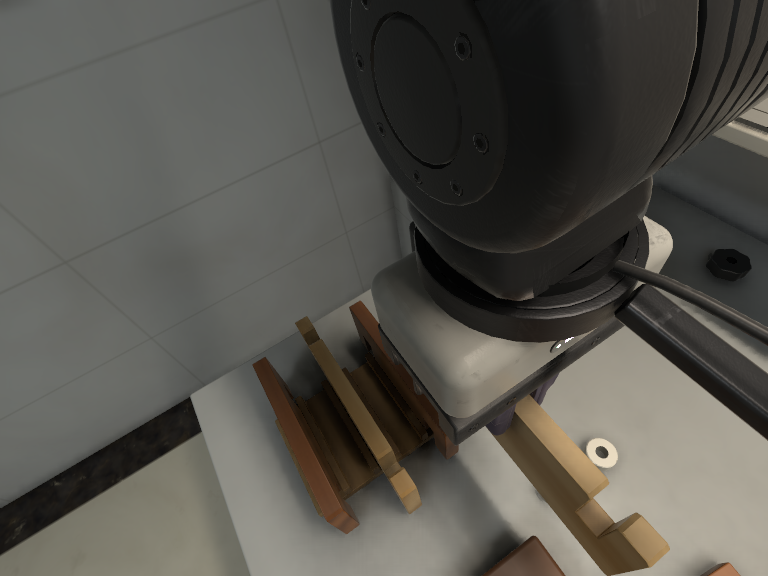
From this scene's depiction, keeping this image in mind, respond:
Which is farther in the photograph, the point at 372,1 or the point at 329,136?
the point at 329,136

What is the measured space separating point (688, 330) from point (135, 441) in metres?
1.480

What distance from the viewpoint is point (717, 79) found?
6.0cm

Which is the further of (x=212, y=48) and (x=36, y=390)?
(x=36, y=390)

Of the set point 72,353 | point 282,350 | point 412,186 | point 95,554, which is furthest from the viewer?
point 95,554

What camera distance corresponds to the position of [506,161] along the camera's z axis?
6.6 centimetres

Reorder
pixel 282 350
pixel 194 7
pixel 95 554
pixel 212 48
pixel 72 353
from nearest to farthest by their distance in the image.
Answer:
pixel 282 350 < pixel 194 7 < pixel 212 48 < pixel 72 353 < pixel 95 554

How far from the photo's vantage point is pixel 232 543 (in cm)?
104.1

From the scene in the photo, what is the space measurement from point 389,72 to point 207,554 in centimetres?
127.0

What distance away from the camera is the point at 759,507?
286 mm

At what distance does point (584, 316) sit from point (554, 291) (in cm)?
1.0

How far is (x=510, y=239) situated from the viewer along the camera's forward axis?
7.6 cm

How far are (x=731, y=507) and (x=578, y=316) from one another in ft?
0.985

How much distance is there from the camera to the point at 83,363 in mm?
1024

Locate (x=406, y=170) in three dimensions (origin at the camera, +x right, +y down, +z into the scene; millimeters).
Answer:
(5, -27, 93)

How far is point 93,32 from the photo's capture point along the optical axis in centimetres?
65.2

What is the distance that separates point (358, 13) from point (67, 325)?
1128 mm

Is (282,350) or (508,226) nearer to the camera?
(508,226)

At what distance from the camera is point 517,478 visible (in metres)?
0.318

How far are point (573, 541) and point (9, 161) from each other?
0.951m

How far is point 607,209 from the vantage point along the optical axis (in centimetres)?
10.8

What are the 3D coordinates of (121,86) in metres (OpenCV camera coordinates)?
(-0.454, -0.349, 0.714)

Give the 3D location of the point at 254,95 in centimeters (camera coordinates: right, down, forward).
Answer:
(-26.4, -39.3, 84.2)
